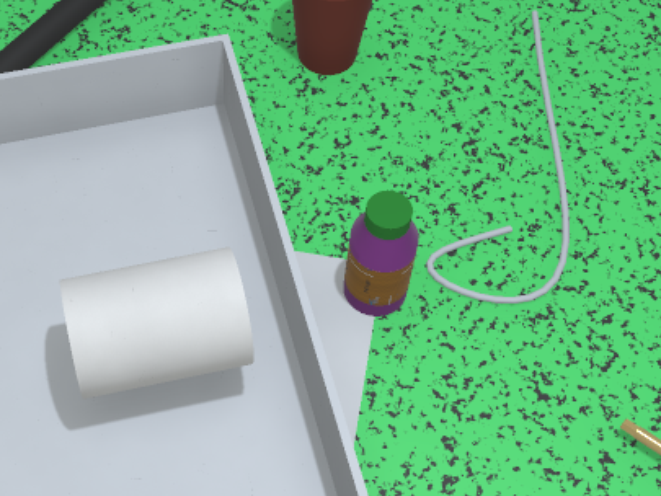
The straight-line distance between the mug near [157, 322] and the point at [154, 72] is 242mm.
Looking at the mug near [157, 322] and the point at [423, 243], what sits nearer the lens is the mug near [157, 322].
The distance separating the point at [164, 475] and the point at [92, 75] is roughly 302mm.
